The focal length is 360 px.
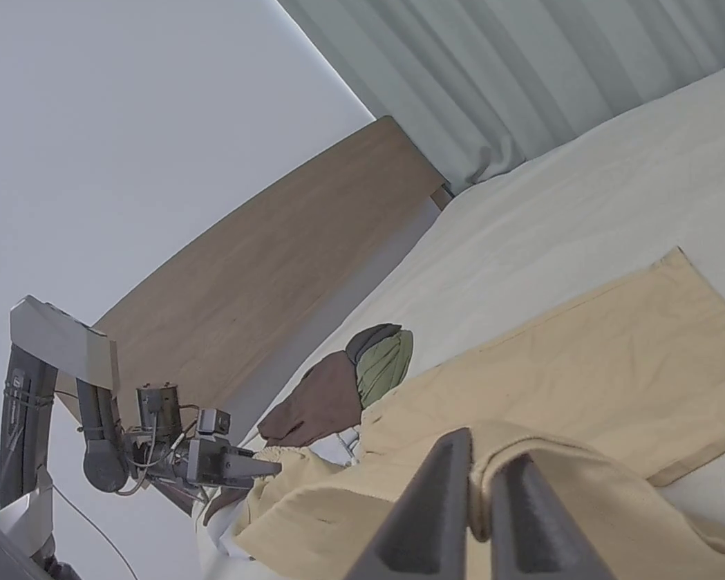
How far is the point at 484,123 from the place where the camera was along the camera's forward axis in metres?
1.19

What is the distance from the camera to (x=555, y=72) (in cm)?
87.3

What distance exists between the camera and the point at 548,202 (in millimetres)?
698

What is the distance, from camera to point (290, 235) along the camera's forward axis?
1201mm

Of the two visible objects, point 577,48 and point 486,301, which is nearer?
point 486,301

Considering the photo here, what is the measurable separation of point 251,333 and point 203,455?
662 millimetres

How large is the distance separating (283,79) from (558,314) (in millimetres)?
1417

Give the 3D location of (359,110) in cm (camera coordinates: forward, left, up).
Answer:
(146.9, 4.3, 76.7)

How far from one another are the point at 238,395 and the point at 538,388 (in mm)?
925

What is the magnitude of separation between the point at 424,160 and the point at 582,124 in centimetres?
69.2

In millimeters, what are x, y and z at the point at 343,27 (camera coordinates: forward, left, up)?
(1227, 133, 1017)

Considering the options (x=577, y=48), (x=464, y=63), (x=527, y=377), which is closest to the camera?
(x=527, y=377)

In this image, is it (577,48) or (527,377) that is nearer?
(527,377)

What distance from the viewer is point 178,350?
3.295 ft

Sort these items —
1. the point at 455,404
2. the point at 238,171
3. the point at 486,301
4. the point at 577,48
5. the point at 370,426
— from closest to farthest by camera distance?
the point at 455,404
the point at 370,426
the point at 486,301
the point at 577,48
the point at 238,171

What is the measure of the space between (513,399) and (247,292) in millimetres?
933

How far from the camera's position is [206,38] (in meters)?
1.22

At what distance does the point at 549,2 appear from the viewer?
2.436 feet

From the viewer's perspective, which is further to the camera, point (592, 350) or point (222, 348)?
point (222, 348)

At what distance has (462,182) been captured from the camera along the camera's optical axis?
137.8 centimetres

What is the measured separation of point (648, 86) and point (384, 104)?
99.5 centimetres

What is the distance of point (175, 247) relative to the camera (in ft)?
3.63

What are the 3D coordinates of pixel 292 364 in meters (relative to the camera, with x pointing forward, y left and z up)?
(1.119, 0.215, -0.224)
